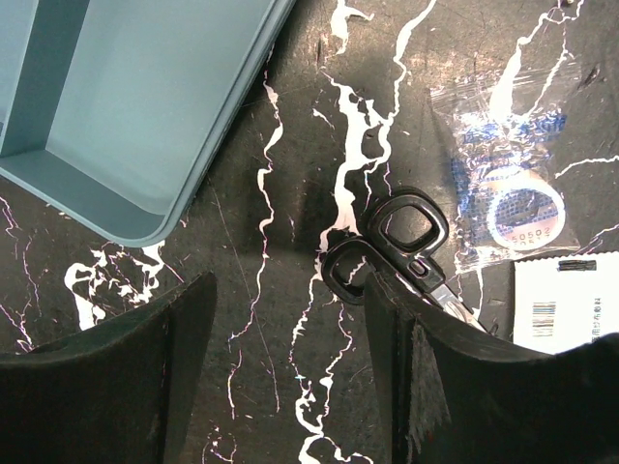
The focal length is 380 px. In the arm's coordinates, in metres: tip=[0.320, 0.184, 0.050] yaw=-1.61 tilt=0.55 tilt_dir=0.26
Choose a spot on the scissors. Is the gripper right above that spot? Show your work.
Scissors: pixel (418, 271)
Where the gripper would land: (304, 245)
Offset right in the picture ≈ 0.053 m
Offset up in the picture ≈ -0.008 m
Picture right, in the arm's axes = (cos(yaw), sin(yaw)) = (cos(-1.61), sin(-1.61)) = (-0.039, -0.999)
Picture up, in the arm's axes = (-sin(yaw), cos(yaw)) = (0.999, -0.039)
Move = offset right × picture right + offset up × picture up = 0.053 × (-0.039, -0.999) + (-0.008) × (0.999, -0.039) = (-0.010, -0.053) m
New position = tip + move = (0.320, 0.184) + (-0.010, -0.053) = (0.310, 0.131) m
Distance to move = √((-0.010)² + (-0.053)²) = 0.054 m
Lined up (within 0.02 m)? 0.054 ≥ 0.02, so no
